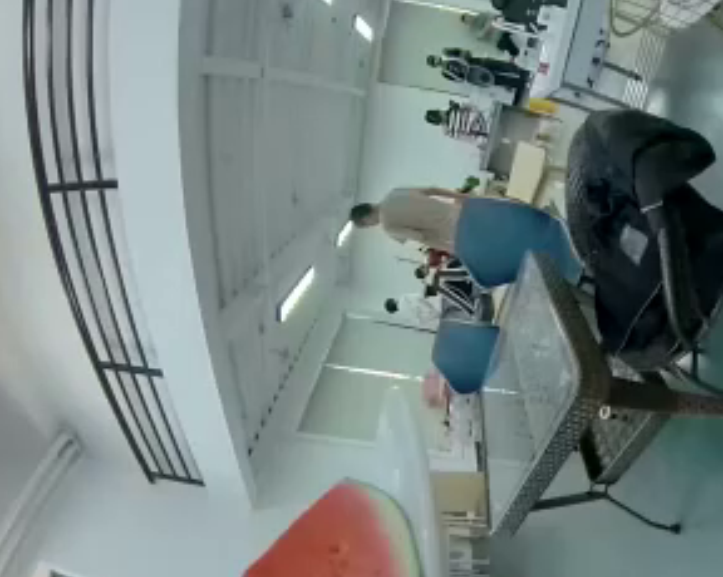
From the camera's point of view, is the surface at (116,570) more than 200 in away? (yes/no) No
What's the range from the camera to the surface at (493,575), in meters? 2.249 m
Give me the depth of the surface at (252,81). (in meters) 3.275 m
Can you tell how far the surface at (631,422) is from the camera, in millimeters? 729 mm
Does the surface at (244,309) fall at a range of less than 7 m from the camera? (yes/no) Yes
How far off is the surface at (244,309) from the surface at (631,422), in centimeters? 346.0 cm
